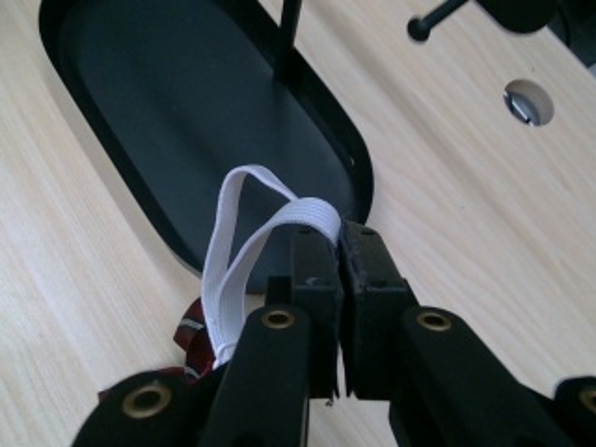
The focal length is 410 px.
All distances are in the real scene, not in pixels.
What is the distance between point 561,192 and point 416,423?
34.2 centimetres

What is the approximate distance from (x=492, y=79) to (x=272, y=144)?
21.5 centimetres

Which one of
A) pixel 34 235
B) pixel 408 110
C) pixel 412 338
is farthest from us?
pixel 408 110

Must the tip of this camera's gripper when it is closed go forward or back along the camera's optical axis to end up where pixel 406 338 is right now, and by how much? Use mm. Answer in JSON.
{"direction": "back", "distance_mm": 43}

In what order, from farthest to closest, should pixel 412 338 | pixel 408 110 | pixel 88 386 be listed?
pixel 408 110 → pixel 88 386 → pixel 412 338

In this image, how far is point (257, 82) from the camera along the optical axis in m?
0.318

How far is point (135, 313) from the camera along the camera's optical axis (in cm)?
25.7

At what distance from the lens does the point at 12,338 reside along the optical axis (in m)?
0.240

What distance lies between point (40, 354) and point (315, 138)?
0.768 feet

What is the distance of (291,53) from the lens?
293 millimetres

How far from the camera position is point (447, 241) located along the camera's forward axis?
12.12 inches

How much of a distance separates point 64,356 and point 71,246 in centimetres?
6.9

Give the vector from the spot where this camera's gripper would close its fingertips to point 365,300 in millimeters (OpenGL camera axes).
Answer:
(6, -6, 36)

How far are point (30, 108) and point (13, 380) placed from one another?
0.186 metres

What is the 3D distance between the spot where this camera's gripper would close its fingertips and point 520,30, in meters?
0.114

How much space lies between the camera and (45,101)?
29.1cm

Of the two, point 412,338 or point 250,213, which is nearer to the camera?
point 412,338

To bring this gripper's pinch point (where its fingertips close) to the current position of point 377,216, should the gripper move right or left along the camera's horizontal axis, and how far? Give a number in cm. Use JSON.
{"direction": "right", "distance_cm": 5.2}

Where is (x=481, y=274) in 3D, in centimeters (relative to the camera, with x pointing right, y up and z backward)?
(13.7, -3.8, -30.4)

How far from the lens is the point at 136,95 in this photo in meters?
0.299

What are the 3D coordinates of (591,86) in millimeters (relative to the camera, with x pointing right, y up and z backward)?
(275, 129, -382)

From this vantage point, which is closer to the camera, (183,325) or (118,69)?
(183,325)

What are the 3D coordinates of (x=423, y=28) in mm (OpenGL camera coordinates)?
(41, 64, -132)

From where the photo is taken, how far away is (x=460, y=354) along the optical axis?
2.47 inches

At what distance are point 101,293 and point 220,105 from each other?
159 mm

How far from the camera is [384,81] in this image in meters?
0.345

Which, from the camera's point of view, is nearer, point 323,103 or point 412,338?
point 412,338
